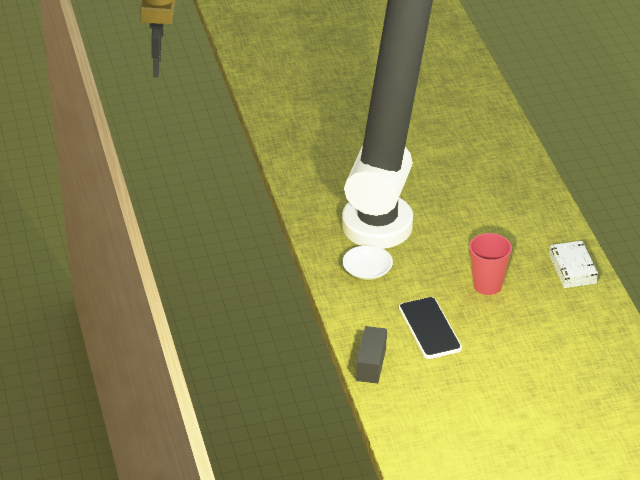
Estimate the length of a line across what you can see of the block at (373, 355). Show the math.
True span: about 4.2 cm
Endpoints: (359, 352), (383, 357)
Apparent span = sqrt((383 - 359)^2 + (357 - 352)^2) = 25 px
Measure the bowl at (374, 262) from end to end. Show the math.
True span: about 9.0 cm
Endpoints: (343, 262), (392, 262)
Apparent span = 392 - 343 = 49 px
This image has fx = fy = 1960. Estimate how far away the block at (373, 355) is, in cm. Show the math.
Depth = focal length * true span / apparent span = 1960 * 4.2 / 25 = 329.3 cm
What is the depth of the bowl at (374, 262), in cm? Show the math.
Depth = focal length * true span / apparent span = 1960 * 9.0 / 49 = 360.0 cm
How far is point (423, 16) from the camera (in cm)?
334.5
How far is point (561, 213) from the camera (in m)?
3.74
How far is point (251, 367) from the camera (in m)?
4.72
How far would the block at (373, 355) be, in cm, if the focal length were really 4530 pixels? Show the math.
Depth = focal length * true span / apparent span = 4530 * 4.2 / 25 = 761.0 cm
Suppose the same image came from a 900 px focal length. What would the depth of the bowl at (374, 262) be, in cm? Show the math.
Depth = focal length * true span / apparent span = 900 * 9.0 / 49 = 165.3 cm
